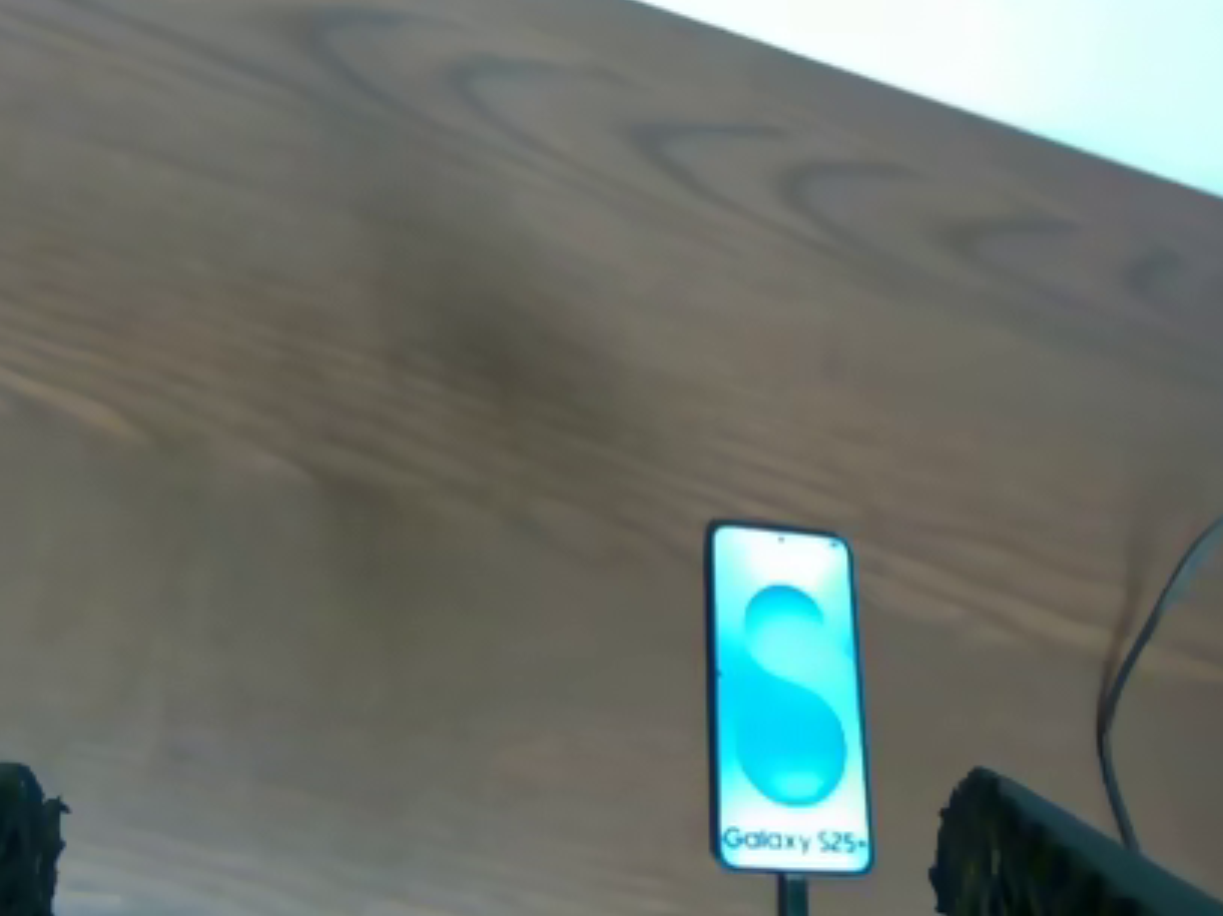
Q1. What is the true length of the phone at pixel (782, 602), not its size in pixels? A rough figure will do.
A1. Roughly 0.16 m at its longest.

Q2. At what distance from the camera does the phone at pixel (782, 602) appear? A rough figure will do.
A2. 0.47 m from the camera.

